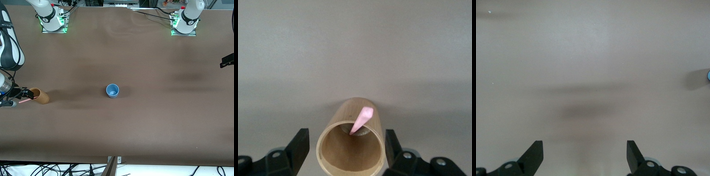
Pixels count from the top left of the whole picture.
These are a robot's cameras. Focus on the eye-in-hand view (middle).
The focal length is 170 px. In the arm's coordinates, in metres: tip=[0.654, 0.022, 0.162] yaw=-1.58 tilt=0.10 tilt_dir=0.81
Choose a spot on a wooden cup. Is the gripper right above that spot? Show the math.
Wooden cup: pixel (352, 148)
Spot straight below the gripper: (353, 120)
Error right in the picture ≈ -0.010 m
Error up in the picture ≈ -0.067 m
Picture right, in the arm's axes = (cos(yaw), sin(yaw)) = (cos(-1.58), sin(-1.58)) = (-0.009, -1.000)
Picture up, in the arm's axes = (-sin(yaw), cos(yaw)) = (1.000, -0.009)
Move = error right · picture right + error up · picture up = -0.010 · (-0.009, -1.000) + (-0.067) · (1.000, -0.009) = (-0.067, 0.011) m
New position = tip + move = (0.654, 0.022) + (-0.067, 0.011) = (0.587, 0.033) m
Distance to move = √((-0.067)² + 0.011²) = 0.068 m
Lined up (within 0.02 m)? 0.068 ≥ 0.02, so no
